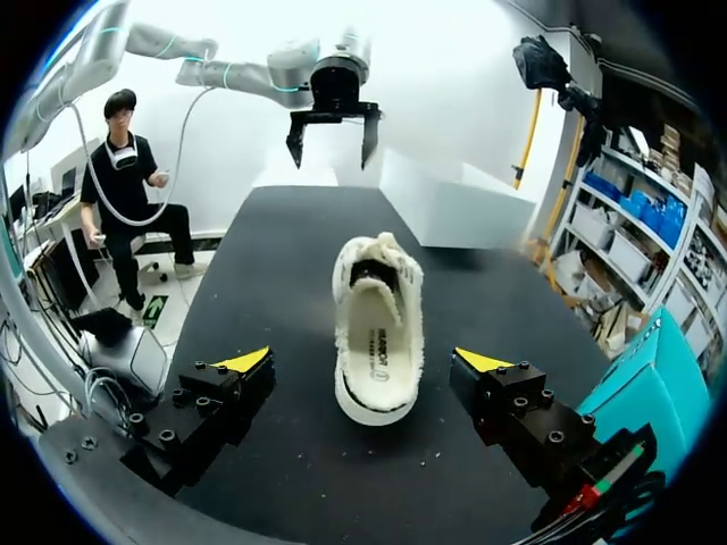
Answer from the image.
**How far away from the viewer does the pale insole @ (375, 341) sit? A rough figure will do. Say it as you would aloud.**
twenty-three centimetres

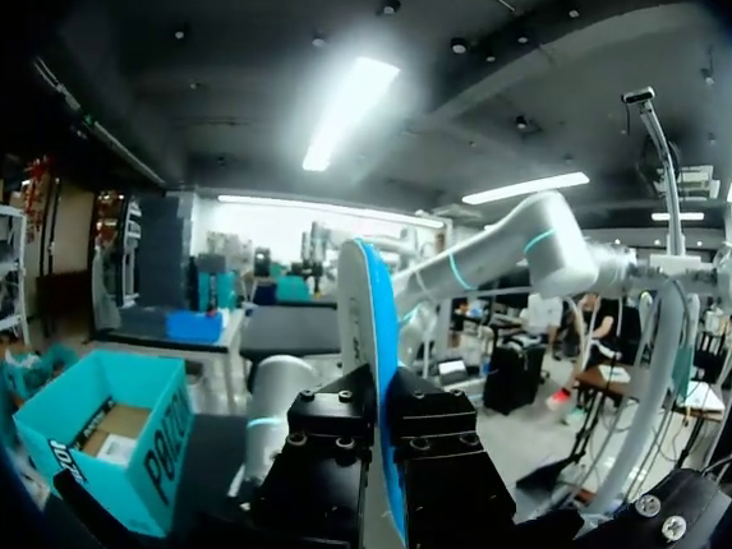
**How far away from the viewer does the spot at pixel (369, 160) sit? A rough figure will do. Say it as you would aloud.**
four hundred six centimetres

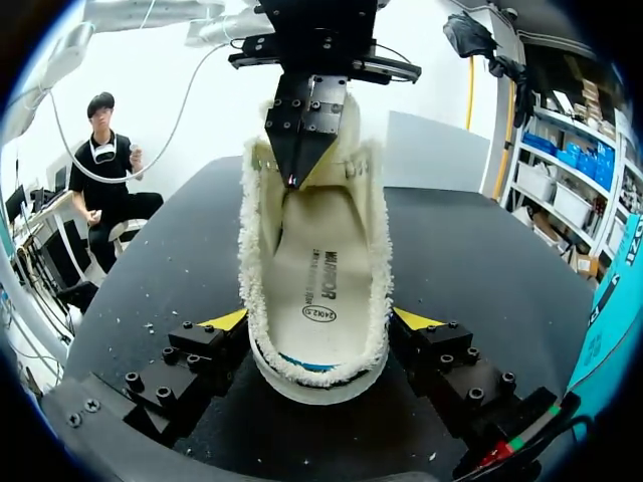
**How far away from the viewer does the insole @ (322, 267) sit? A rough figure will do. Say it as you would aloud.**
thirteen centimetres

